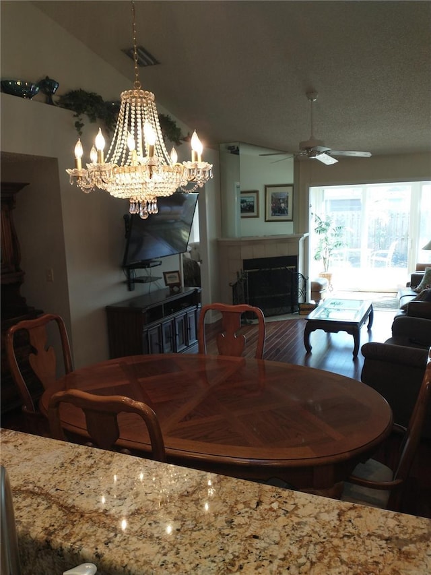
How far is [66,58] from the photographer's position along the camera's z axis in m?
3.81

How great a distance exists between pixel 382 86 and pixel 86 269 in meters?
3.42

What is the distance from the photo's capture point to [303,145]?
4465 millimetres

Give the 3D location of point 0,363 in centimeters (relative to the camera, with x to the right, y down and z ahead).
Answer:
(-171, 61, 350)

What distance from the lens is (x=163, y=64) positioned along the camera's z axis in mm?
4383

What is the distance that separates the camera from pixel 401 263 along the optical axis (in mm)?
8828

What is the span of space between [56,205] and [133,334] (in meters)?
1.35

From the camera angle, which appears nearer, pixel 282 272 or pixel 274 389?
pixel 274 389

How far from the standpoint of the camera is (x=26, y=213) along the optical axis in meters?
3.86

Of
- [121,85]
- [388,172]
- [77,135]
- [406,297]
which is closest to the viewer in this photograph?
[77,135]

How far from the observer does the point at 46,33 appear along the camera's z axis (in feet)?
11.8

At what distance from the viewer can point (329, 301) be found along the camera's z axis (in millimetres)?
5984

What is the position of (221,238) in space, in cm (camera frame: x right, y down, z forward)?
(9, -75, 682)

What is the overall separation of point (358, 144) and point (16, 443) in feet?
20.7

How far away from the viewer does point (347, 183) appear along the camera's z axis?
288 inches

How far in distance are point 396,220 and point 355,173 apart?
2127 mm

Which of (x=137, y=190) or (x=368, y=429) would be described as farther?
(x=137, y=190)

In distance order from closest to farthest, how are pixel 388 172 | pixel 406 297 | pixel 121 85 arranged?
pixel 121 85
pixel 406 297
pixel 388 172

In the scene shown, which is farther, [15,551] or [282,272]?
[282,272]

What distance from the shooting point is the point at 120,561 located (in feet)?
2.33

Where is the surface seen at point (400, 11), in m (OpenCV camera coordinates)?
(1.35, -2.02, 3.22)

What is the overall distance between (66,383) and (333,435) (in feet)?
4.49

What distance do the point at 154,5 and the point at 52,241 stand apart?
2.09 metres
